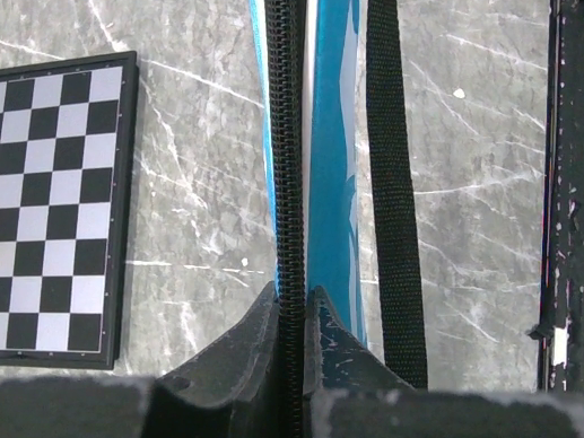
**Ranking the spot at x=563, y=431 and the spot at x=443, y=79 by distance from the camera, which comes out farther? Use a full sentence.**
Of the spot at x=563, y=431 and the spot at x=443, y=79, the one sitting further away is the spot at x=443, y=79.

**How much farther from the viewer is the spot at x=36, y=81 than the spot at x=531, y=371? Use a full sentence.**
How much farther the spot at x=36, y=81 is than the spot at x=531, y=371 from the camera: 175 millimetres.

**In this picture, how far from the camera is the spot at x=193, y=270? Use a full sentence.**
The spot at x=193, y=270 has a depth from the camera of 467 millimetres.

**I need the actual distance from the spot at x=443, y=79 to the spot at x=193, y=270, not the on-screen one. Use a full sentence.**
Measured in 3D, the distance from the spot at x=443, y=79 to the spot at x=193, y=270 is 289 millimetres.

